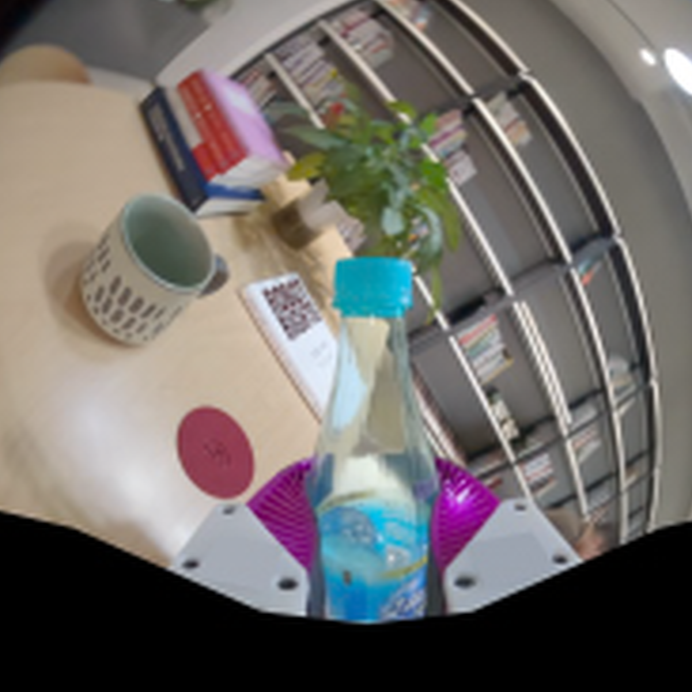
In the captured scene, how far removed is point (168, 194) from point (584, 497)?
3380 mm

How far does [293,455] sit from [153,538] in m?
0.209

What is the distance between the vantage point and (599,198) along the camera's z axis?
1.328m

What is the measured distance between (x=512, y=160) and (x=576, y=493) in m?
2.807

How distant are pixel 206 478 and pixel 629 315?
252.9 centimetres

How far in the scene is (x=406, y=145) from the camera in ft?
1.733

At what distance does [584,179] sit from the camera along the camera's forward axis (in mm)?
1385

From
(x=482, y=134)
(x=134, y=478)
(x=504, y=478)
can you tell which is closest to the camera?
(x=134, y=478)

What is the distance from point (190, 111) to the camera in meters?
0.344

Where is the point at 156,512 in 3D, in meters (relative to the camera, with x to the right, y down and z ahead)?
(-0.143, 0.127, 0.193)

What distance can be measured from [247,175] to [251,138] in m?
0.061

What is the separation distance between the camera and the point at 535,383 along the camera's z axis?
2034mm

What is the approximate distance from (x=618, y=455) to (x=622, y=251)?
1625mm

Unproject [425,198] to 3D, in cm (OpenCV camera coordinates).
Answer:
(15.7, -29.5, 60.4)

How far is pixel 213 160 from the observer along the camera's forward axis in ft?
1.198

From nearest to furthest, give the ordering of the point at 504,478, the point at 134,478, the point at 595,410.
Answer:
the point at 134,478, the point at 595,410, the point at 504,478

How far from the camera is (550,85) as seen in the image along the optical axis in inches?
51.08

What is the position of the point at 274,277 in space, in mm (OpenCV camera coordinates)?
(-109, -101, 482)

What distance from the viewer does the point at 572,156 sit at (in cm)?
134.4

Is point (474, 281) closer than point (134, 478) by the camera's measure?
No

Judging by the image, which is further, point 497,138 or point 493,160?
point 493,160

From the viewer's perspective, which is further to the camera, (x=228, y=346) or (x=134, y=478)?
(x=228, y=346)

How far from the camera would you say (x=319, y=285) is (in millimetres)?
679
